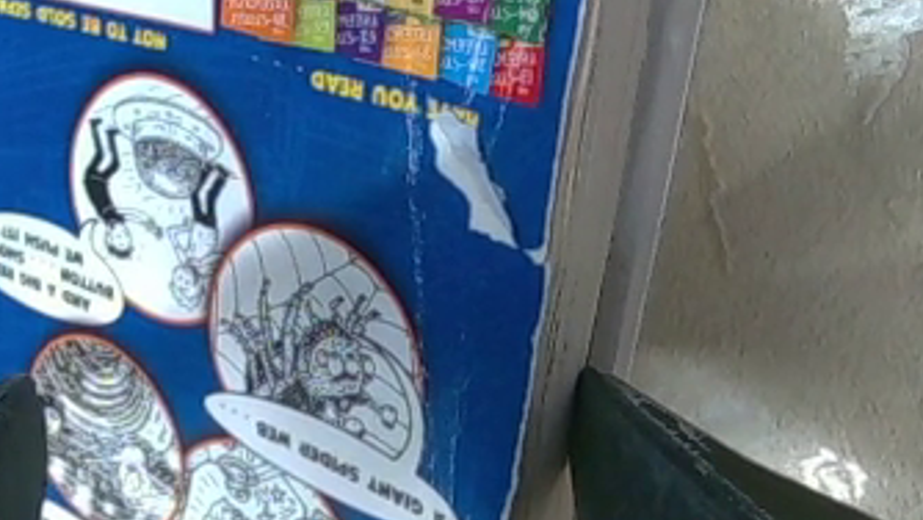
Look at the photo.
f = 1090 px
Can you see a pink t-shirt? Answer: no
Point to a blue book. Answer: (x=263, y=225)
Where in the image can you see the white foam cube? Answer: not visible
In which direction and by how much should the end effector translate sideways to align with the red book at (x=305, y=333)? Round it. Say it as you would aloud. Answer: not found
